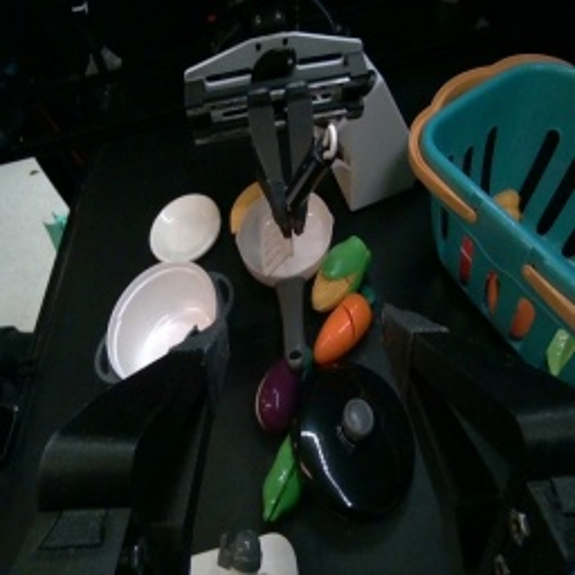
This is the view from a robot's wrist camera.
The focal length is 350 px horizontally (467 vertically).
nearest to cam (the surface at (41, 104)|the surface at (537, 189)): the surface at (537, 189)
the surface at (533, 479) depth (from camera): 71 mm
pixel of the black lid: (347, 432)
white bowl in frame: yes
